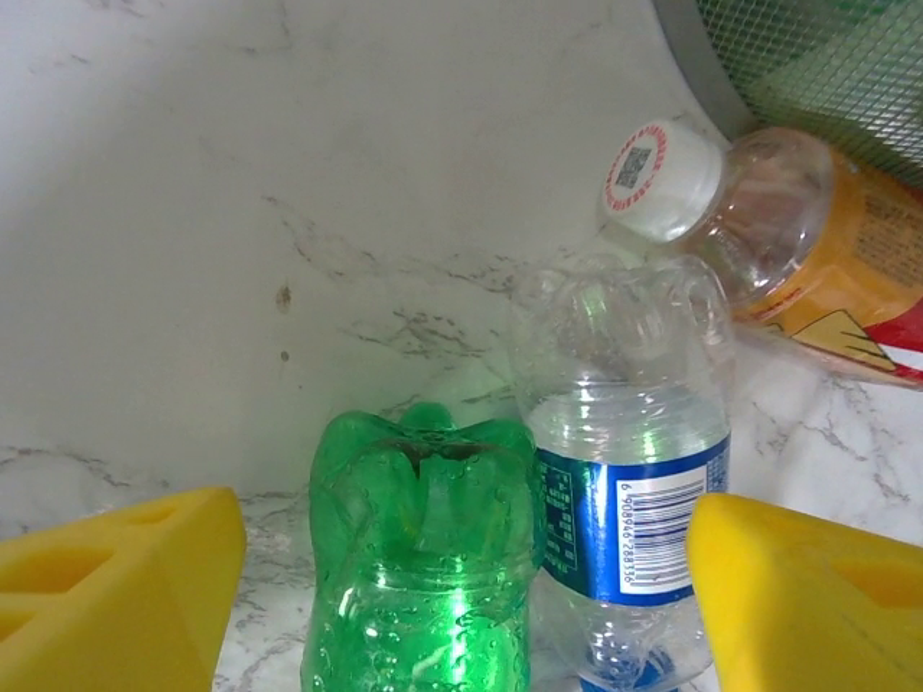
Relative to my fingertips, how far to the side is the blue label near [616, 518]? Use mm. Approximately 38 mm right.
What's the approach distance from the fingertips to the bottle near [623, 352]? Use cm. About 5.4 cm along the axis.
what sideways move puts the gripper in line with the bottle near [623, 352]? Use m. From here, 0.039 m right.
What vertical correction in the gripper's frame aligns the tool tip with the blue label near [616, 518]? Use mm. You'd move 36 mm down.
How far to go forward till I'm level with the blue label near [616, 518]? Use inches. About 1.4 in along the axis.
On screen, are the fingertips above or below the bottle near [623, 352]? In the frame, the fingertips are below the bottle near [623, 352].
